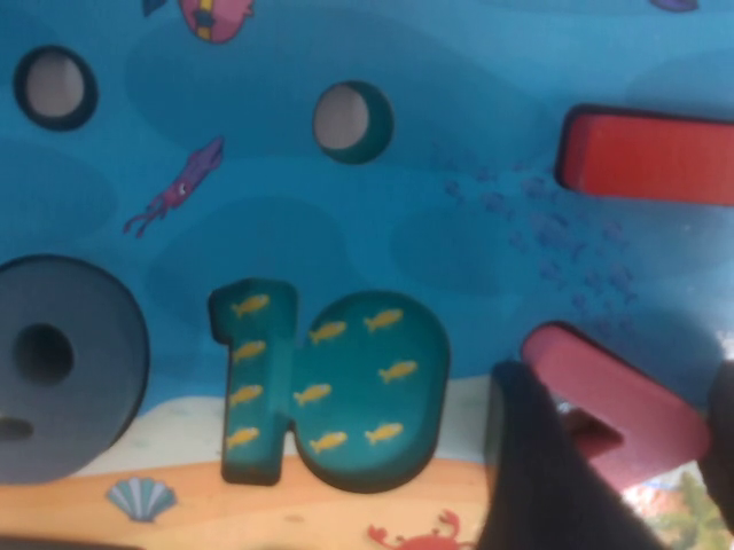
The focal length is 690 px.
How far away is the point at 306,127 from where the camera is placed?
108 mm

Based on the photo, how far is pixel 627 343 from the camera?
0.393 feet

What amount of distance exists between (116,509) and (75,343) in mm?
35

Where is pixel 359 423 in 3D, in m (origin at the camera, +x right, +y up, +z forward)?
(0.000, -0.025, 0.123)

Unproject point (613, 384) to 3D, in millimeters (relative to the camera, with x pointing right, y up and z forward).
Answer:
(43, -17, 117)

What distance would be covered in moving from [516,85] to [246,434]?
2.93 inches

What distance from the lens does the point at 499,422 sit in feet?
0.31

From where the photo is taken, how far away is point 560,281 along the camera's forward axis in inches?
4.57

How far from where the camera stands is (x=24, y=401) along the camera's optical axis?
11.4cm

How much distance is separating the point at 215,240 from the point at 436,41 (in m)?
0.05

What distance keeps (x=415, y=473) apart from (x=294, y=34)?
0.255ft

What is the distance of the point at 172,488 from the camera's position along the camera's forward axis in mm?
126

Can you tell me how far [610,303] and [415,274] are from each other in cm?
3.3

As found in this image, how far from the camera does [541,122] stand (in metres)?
0.11

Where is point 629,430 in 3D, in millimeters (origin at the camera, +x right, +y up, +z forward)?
(46, -25, 119)

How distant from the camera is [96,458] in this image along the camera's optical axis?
0.407 feet

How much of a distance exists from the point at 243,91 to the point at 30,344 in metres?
0.05

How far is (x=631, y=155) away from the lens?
0.10 meters
